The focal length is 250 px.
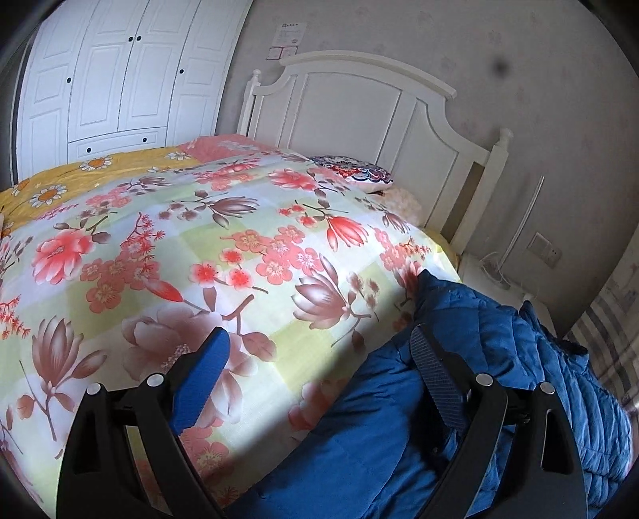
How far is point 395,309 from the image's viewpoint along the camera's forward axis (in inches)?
10.00

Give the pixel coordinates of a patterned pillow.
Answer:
[352,175]

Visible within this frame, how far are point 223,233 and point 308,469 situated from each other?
0.598ft

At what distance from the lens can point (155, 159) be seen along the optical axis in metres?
0.83

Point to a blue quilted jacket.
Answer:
(471, 359)

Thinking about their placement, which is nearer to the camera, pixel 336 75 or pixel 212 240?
pixel 212 240

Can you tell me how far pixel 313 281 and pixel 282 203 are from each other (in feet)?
0.35

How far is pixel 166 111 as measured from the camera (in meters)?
1.23

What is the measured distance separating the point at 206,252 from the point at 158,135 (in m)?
1.83

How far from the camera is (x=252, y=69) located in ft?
4.08

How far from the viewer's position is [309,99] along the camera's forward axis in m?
1.09

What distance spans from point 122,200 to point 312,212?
216 millimetres

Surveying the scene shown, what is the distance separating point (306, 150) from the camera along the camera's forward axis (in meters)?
1.22

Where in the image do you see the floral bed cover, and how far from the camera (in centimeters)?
(200,247), 17.2 centimeters

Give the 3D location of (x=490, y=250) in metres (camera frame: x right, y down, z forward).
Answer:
(0.710, -0.064, 0.870)

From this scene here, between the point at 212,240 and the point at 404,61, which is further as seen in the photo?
the point at 404,61

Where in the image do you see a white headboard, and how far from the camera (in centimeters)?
(360, 103), 96.1 centimeters

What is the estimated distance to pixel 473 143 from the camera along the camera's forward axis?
29.70 inches

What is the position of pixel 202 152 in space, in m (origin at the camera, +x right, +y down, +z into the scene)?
(-0.584, -0.544, 0.989)

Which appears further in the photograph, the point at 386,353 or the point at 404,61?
the point at 404,61

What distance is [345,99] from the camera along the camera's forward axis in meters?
0.99
